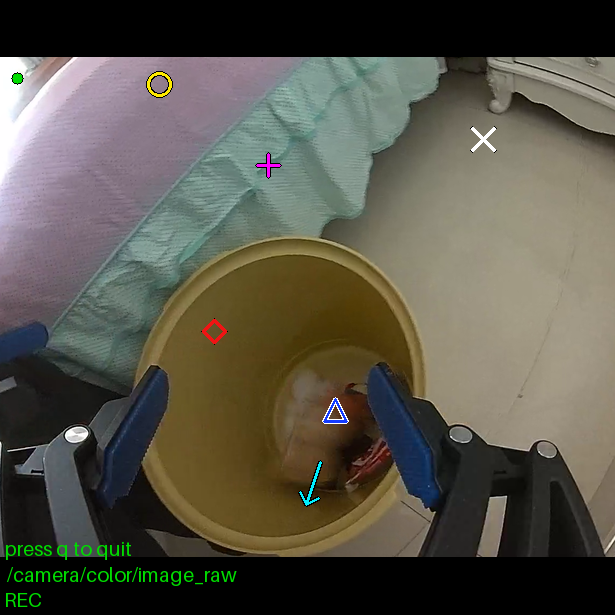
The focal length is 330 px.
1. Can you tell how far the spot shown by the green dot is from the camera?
approximately 48.6in
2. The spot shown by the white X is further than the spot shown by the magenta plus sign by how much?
approximately 8.9in
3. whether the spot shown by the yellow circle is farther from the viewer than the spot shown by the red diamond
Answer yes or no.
no
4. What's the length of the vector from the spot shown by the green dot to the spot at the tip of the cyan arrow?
approximately 116.6in
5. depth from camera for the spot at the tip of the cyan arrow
approximately 13.8in
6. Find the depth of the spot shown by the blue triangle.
approximately 16.5in
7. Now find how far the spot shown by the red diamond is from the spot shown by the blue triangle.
approximately 7.3in
